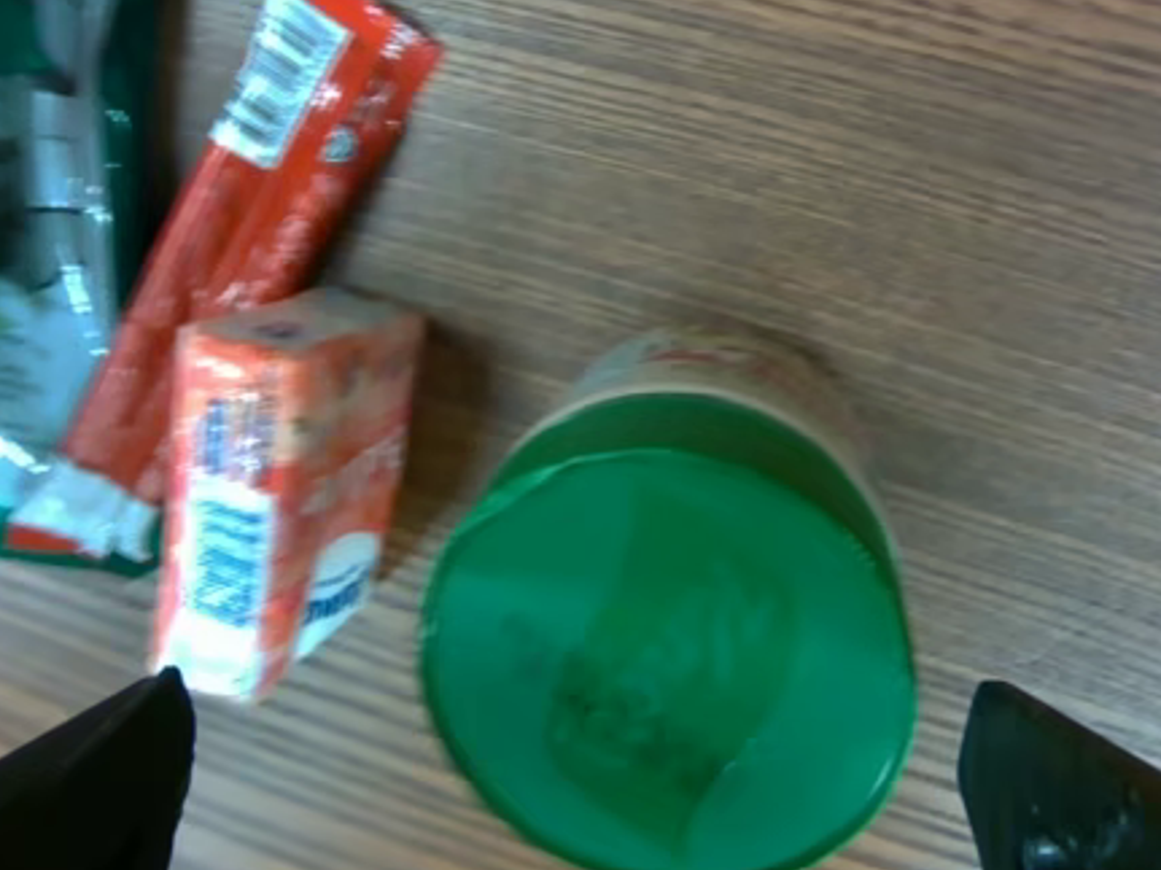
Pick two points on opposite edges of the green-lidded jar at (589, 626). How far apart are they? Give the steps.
Actual size ≈ 6.2 cm
Opposite edges: (424, 655), (896, 574)
Size in the image = √((896 − 424)² + (655 − 574)²) = 479 px
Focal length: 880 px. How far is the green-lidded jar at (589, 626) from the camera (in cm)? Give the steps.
Depth = focal length × actual size ÷ size in the image = 880 × 6.2 ÷ 479 = 11.4 cm
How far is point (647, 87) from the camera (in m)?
0.172
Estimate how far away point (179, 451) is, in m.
0.156
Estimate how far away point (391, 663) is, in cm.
22.3
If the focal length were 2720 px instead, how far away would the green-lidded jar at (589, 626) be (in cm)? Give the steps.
Depth = focal length × actual size ÷ size in the image = 2720 × 6.2 ÷ 479 = 35.2 cm
